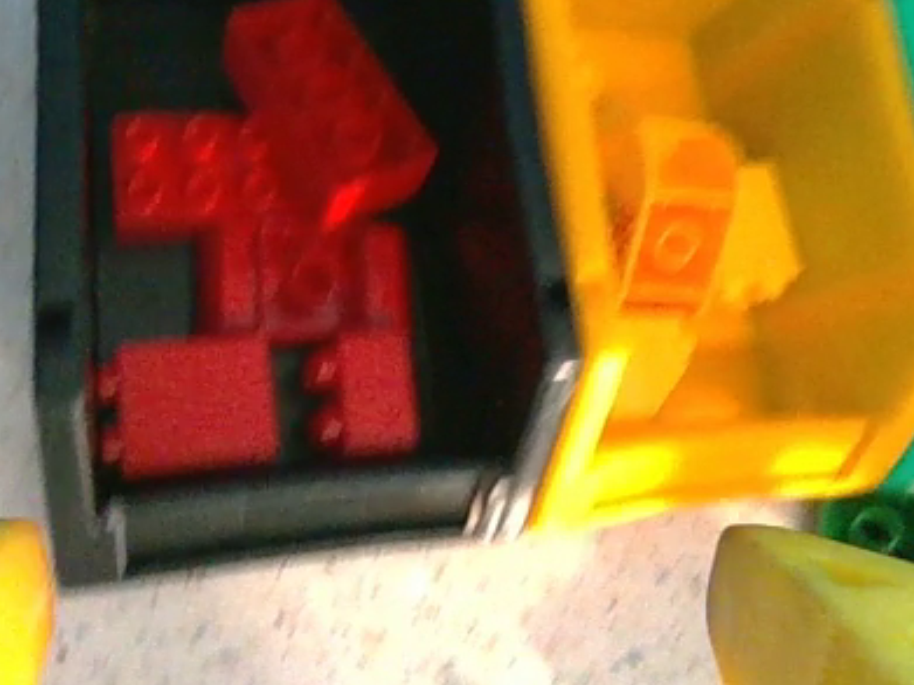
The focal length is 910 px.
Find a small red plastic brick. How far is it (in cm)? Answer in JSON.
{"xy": [351, 146], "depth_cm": 24.8}
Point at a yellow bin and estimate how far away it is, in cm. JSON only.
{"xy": [777, 305], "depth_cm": 30.4}
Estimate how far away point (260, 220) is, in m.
0.26
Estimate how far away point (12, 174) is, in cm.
26.7
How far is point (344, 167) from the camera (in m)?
0.24
